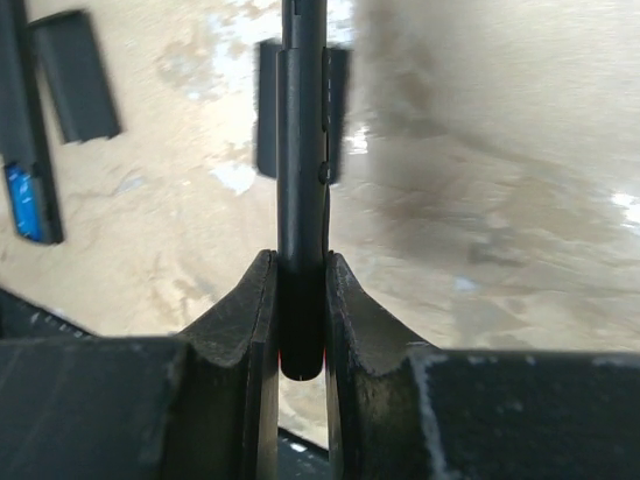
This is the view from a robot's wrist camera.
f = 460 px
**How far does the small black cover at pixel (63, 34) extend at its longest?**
Approx. 6.1 cm.

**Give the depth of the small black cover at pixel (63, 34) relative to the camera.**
Approx. 22.4 cm.

